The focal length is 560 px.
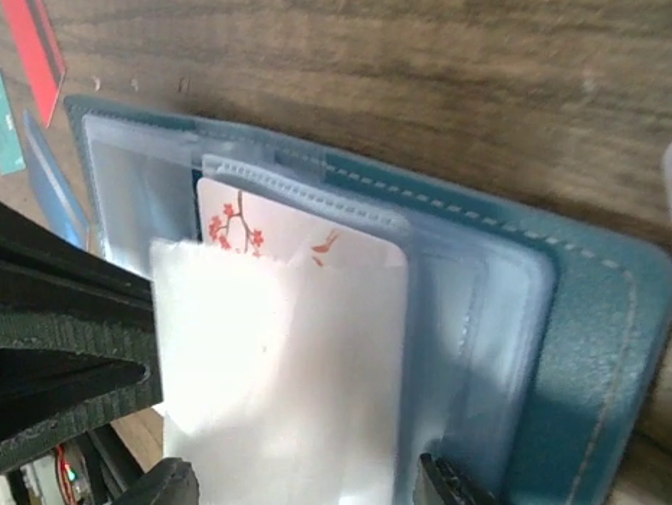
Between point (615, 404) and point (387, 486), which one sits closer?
point (615, 404)

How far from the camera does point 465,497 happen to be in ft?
0.252

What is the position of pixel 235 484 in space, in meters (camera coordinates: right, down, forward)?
(-0.020, 0.047, 0.111)

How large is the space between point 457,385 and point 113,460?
0.317 metres

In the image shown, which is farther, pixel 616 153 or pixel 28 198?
pixel 28 198

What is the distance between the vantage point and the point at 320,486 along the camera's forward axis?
0.103 metres

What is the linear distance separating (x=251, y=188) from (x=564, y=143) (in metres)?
0.055

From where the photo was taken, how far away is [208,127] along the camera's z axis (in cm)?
13.1

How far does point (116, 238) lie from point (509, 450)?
0.428ft

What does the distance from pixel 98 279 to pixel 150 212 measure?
0.133ft

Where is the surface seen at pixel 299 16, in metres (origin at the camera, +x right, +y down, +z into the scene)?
(-0.007, -0.042, 0.103)

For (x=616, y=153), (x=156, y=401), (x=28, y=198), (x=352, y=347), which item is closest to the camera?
(x=616, y=153)

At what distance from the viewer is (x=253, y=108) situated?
122 millimetres

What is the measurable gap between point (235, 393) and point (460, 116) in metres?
0.064

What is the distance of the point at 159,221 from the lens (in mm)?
150

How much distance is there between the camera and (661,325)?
66 millimetres

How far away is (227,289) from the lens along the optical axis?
10.1cm

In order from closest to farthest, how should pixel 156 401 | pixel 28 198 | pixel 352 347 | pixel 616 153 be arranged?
pixel 616 153
pixel 352 347
pixel 156 401
pixel 28 198

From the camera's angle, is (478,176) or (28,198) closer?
(478,176)

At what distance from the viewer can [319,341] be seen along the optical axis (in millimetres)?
95

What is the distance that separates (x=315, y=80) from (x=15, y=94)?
0.249 metres

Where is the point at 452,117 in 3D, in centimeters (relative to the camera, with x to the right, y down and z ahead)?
(1.7, -1.9, 8.4)

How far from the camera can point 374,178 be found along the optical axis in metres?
0.095
